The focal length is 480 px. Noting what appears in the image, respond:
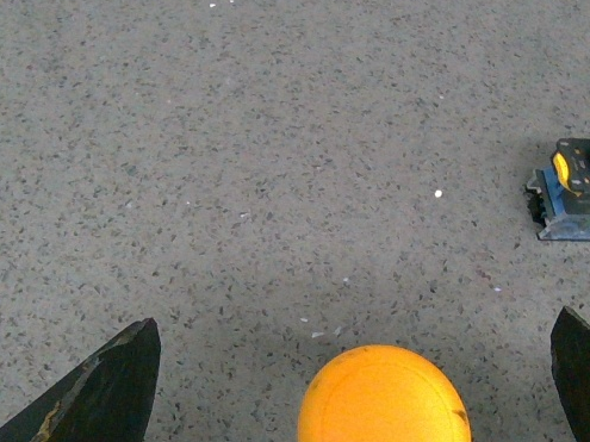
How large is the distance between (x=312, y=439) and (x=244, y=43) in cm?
22.5

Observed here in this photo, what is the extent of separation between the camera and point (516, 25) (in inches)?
11.00

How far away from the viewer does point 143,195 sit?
8.45 inches

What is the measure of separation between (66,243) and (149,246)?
3.5 centimetres

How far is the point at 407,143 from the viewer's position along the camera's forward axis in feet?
0.764

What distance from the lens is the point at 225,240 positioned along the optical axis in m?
0.204

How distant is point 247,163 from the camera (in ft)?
0.737

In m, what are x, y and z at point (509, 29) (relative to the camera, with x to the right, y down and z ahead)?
(0.126, -0.113, 0.278)

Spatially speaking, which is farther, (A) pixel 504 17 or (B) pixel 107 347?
(A) pixel 504 17

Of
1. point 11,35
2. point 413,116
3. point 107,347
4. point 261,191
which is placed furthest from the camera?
point 11,35

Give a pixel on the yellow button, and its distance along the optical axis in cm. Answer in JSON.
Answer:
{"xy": [386, 425], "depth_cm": 9.5}

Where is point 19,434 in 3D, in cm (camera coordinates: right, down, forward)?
(-3.9, 3.0, 6.7)

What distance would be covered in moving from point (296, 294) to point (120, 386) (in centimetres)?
11.5

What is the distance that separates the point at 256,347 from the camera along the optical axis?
0.595ft

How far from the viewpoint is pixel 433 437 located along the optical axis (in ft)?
0.309

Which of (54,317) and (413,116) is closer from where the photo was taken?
(54,317)

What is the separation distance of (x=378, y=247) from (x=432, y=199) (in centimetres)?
3.6

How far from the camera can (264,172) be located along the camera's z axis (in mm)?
222
